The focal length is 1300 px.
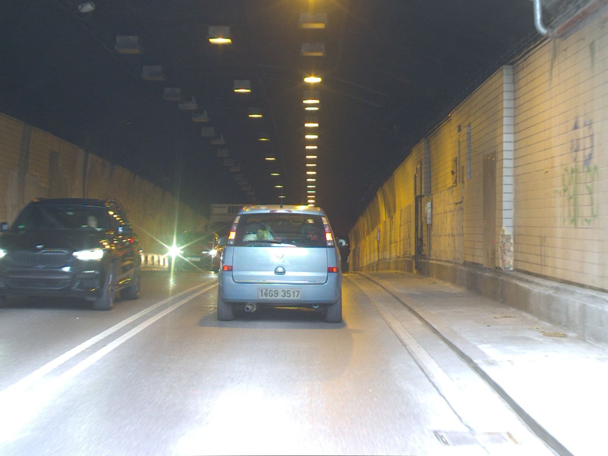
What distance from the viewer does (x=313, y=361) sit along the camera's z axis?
13.0 metres

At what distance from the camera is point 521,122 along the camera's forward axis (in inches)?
793

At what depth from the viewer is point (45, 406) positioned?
9743 millimetres

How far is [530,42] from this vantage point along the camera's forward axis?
19.6 metres

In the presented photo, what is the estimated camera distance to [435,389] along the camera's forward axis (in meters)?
11.1

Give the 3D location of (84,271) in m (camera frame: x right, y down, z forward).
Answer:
(-3.21, 0.63, 18.96)

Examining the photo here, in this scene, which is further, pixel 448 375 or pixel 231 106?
pixel 231 106

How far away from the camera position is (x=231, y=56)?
31.0m

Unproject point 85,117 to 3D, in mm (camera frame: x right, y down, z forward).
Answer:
(-5959, -2981, 35424)

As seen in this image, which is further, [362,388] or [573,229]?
[573,229]

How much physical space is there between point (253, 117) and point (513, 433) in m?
38.0

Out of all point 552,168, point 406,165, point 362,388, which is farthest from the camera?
point 406,165

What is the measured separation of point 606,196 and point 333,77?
17.0 meters

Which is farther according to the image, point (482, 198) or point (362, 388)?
point (482, 198)

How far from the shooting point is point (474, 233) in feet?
84.4

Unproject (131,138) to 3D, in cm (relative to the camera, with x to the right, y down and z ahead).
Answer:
(-567, -293, 4275)

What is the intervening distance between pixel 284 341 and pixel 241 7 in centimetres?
1080

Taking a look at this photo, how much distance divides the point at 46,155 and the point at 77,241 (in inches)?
538

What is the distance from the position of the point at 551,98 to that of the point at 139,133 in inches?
1042

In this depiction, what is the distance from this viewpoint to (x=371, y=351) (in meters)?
14.2

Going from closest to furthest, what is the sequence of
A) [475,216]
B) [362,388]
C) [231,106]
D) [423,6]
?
[362,388]
[423,6]
[475,216]
[231,106]

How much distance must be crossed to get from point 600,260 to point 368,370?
3.62m

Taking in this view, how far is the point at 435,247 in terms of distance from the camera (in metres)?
34.0
